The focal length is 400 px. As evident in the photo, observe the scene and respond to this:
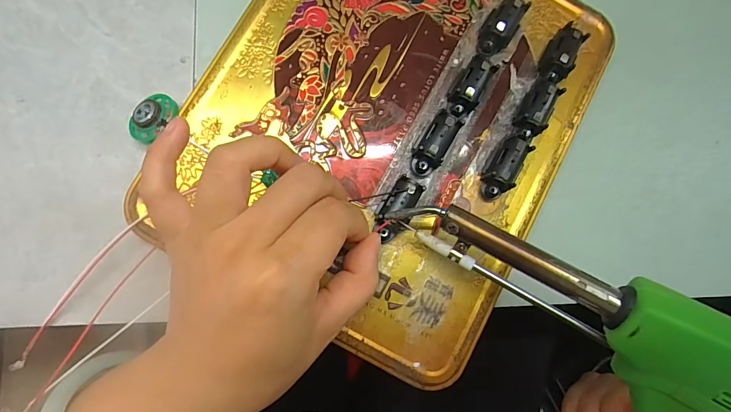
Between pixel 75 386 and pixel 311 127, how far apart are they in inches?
6.31

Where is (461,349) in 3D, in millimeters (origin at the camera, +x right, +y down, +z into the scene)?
(49, 74, 206)

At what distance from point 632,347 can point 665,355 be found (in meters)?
0.011

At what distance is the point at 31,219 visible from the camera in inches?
8.05

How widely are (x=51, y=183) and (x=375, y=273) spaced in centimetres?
17.5

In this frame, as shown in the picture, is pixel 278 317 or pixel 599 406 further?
pixel 599 406

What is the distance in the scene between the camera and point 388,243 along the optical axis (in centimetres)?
20.8

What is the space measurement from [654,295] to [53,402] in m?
0.252

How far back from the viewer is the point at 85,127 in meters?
0.213

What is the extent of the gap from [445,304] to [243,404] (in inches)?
4.20

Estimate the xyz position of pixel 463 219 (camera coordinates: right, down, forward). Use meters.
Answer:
(0.044, 0.006, 0.178)

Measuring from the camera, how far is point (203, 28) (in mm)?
226

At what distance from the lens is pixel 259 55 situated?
212 millimetres

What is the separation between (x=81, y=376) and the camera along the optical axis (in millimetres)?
178

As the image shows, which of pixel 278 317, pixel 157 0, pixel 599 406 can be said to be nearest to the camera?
pixel 278 317

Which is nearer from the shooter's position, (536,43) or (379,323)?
(379,323)

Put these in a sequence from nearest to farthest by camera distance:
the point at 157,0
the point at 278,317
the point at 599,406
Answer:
1. the point at 278,317
2. the point at 599,406
3. the point at 157,0

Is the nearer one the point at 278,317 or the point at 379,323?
the point at 278,317

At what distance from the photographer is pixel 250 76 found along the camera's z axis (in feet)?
0.691

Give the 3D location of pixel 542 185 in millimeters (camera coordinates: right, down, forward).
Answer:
(99, -11, 221)

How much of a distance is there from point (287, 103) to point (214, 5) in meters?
0.082

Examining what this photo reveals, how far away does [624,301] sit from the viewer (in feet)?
0.526

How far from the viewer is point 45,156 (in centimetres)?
20.8
